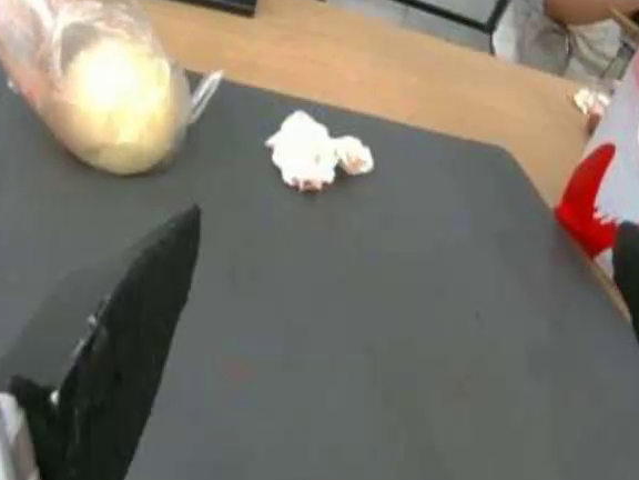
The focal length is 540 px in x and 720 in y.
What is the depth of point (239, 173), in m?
0.394
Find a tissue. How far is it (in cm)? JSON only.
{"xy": [315, 153], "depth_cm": 41.3}
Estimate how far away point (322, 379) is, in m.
0.295
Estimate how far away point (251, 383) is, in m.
0.276
